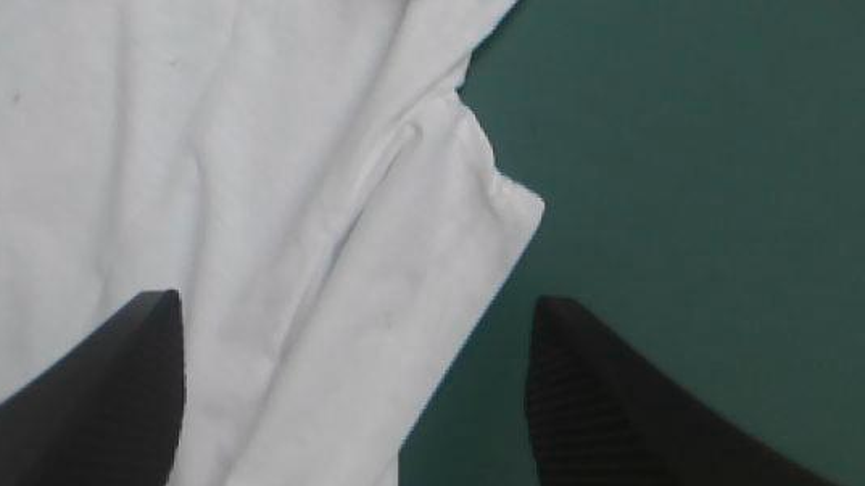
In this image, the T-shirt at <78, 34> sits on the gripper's left.
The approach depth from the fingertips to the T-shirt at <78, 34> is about 25.7 centimeters.
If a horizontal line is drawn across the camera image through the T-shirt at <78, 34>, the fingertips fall below it.
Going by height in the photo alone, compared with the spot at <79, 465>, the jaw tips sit higher.
